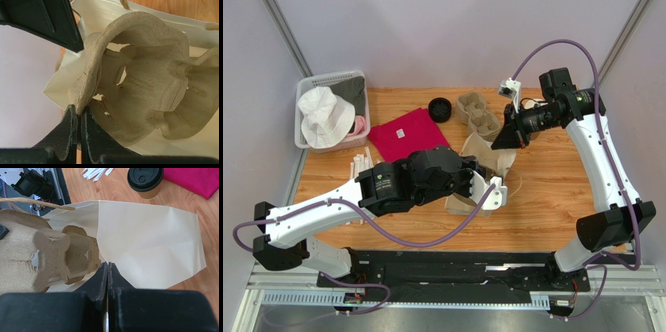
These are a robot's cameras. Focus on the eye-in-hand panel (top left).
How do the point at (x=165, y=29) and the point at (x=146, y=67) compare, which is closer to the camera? point at (x=165, y=29)
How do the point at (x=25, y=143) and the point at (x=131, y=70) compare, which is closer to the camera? point at (x=131, y=70)
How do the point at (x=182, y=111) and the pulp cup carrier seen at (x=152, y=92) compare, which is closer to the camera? pulp cup carrier seen at (x=152, y=92)
